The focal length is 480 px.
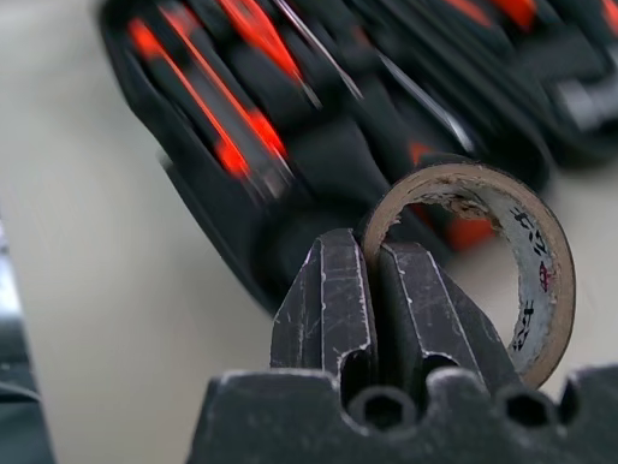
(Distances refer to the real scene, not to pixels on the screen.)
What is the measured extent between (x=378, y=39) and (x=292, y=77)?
0.054 metres

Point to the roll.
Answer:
(481, 263)

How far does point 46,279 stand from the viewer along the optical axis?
0.221 metres

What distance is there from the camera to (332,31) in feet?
0.852

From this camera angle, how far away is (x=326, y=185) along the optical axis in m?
0.212

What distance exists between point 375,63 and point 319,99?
3.8 centimetres

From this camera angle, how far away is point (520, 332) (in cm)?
10.6

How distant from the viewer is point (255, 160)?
218 millimetres

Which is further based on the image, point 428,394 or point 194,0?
point 194,0

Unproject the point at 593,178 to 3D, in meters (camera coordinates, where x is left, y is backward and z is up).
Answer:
(-0.133, -0.215, 0.025)

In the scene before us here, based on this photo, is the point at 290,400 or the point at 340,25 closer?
the point at 290,400

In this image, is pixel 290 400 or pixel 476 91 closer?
pixel 290 400

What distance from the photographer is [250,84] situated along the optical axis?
0.801 feet

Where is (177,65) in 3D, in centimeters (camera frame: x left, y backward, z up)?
(6.9, -25.1, 8.7)

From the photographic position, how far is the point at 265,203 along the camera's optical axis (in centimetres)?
20.8

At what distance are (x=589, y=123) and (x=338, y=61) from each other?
0.125 m

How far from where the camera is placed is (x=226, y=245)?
193mm

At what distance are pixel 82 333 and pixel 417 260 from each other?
0.174 metres
